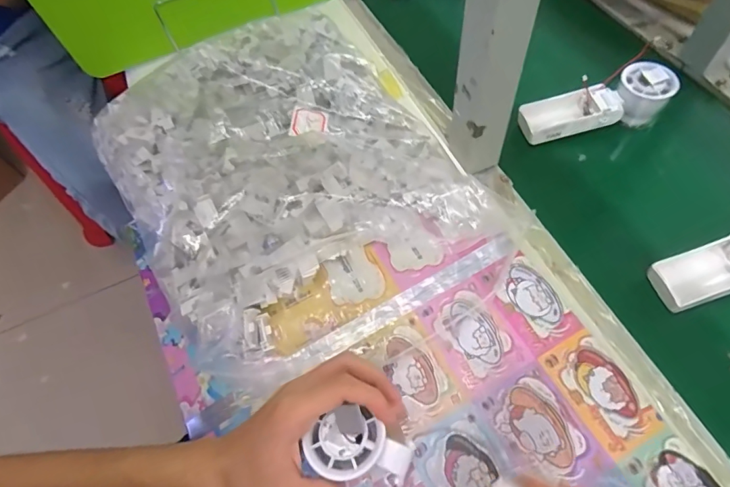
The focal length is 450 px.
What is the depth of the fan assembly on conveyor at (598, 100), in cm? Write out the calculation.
Edge pixels: (528, 142), (672, 71)
True size ~ 18.5 cm
Size in pixels = sqrt((672 - 528)**2 + (142 - 71)**2) = 161 px
Distance from the camera = focal length * true size / size in pixels = 450 * 18.5 / 161 = 51.7 cm
